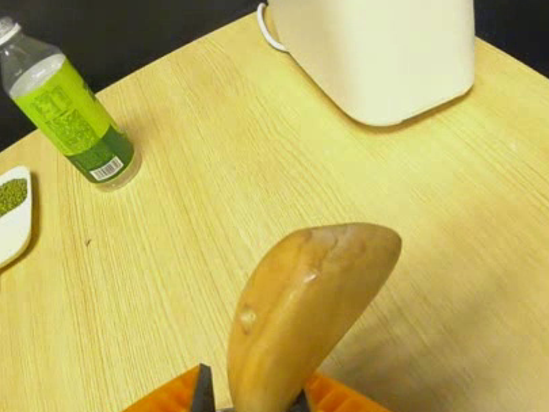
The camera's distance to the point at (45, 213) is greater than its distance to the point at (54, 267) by 5.5 cm.
